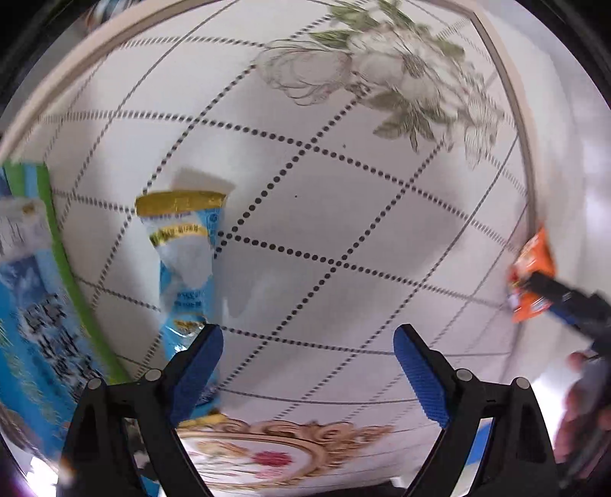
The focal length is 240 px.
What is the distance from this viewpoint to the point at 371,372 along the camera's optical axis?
13.2cm

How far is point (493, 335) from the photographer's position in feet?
0.496

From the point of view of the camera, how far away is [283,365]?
4.71 inches

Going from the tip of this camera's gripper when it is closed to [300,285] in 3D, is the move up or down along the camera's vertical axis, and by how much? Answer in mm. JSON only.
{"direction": "up", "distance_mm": 23}

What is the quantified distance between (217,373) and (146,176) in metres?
0.109

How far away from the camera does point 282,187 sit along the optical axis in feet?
0.313

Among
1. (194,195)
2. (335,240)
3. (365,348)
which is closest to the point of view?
(194,195)

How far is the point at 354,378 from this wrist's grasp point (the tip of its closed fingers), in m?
0.049

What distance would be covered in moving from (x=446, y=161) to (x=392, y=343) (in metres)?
0.109

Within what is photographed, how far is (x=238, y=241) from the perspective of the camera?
0.323 ft

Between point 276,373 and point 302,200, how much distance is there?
9.3cm

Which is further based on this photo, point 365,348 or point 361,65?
point 365,348

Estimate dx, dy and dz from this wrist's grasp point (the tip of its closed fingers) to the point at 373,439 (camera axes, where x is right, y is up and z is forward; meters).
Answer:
(0.061, -0.128, 0.031)

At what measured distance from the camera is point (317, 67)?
8.2 centimetres

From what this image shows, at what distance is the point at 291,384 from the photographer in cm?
12.5

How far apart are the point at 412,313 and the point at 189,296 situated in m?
0.118

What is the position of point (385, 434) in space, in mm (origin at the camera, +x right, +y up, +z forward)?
(71, -160, 162)

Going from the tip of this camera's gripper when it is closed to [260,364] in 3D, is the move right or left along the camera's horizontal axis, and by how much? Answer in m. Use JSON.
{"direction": "left", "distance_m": 0.025}

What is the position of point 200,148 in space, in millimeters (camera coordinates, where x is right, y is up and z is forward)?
(-46, 48, 85)

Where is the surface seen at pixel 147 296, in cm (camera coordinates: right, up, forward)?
(-8.1, -1.8, 9.7)

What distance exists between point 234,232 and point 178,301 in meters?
0.041

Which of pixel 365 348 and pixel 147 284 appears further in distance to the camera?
pixel 365 348

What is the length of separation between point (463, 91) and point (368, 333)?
162 mm

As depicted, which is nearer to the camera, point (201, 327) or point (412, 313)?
point (201, 327)

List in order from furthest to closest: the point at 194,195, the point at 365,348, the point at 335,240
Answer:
1. the point at 365,348
2. the point at 335,240
3. the point at 194,195

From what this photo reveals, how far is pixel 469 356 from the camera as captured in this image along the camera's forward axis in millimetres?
151

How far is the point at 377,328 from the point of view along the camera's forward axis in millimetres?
123
